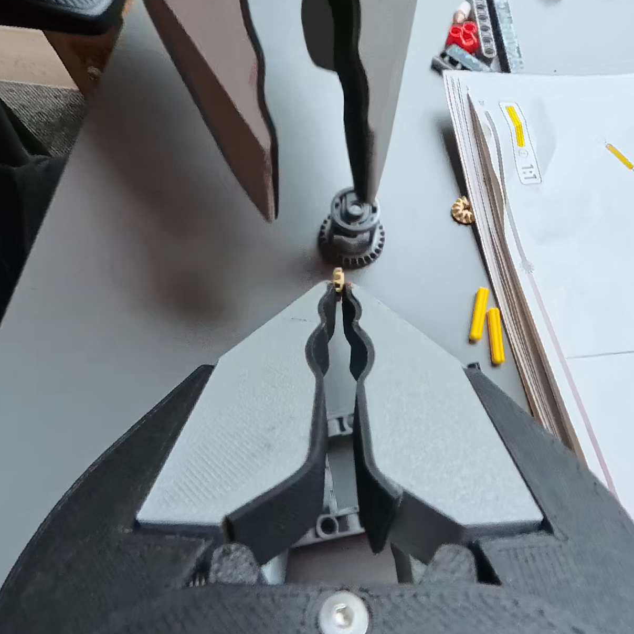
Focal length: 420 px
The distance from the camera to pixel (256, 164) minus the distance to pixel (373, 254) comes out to -2 inches.
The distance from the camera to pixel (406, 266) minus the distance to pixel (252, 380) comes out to 4 inches.
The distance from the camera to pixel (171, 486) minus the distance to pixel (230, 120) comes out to -2 inches.
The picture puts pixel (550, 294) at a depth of 7 inches.
